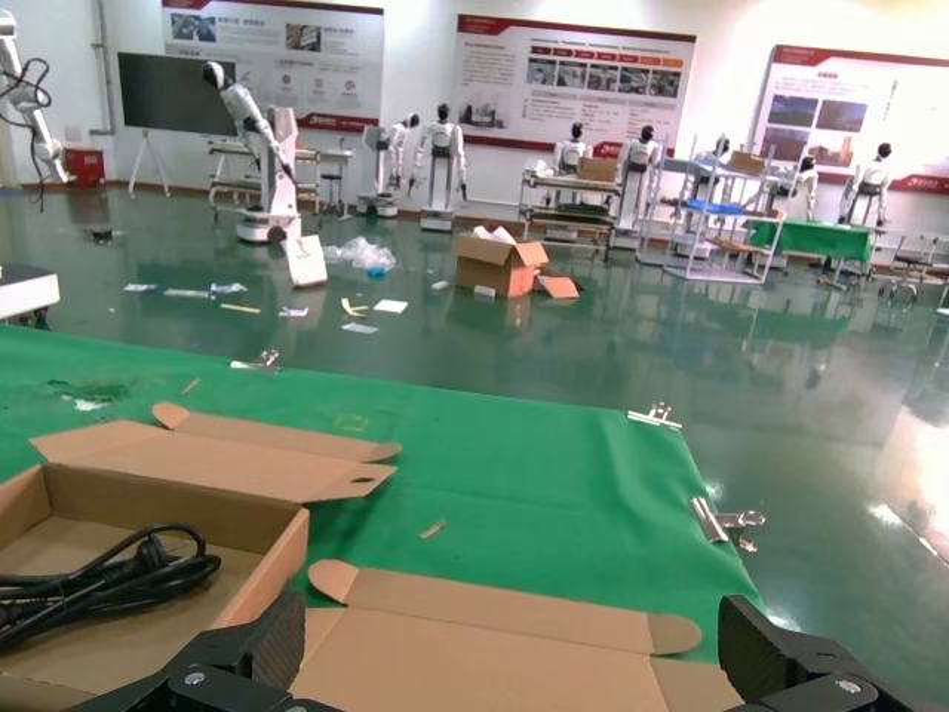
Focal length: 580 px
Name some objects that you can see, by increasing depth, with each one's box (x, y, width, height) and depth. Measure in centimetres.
open brown cardboard box: [291, 559, 450, 153]; 42.0 cm
black power cable: [0, 522, 221, 131]; 42.1 cm
open brown cardboard box: [0, 403, 400, 308]; 50.2 cm
black power cable: [0, 58, 52, 154]; 268.0 cm
open brown cardboard box: [454, 234, 95, 64]; 445.2 cm
clear plastic bag: [323, 236, 73, 37]; 518.1 cm
white humanoid robot: [203, 62, 125, 224]; 525.1 cm
white wall poster: [753, 46, 196, 148]; 589.0 cm
white humanoid robot: [838, 142, 55, 85]; 593.0 cm
white wall poster: [454, 15, 241, 142]; 631.1 cm
white humanoid robot: [409, 104, 58, 127]; 638.0 cm
white wall poster: [163, 0, 221, 132]; 638.1 cm
white humanoid robot: [615, 125, 46, 114]; 638.9 cm
white metal rack: [663, 138, 136, 147]; 640.1 cm
white humanoid robot: [553, 122, 40, 53]; 640.6 cm
black display screen: [119, 53, 117, 83]; 648.9 cm
white humanoid robot: [357, 113, 63, 105]; 654.5 cm
red box: [65, 148, 40, 39]; 687.8 cm

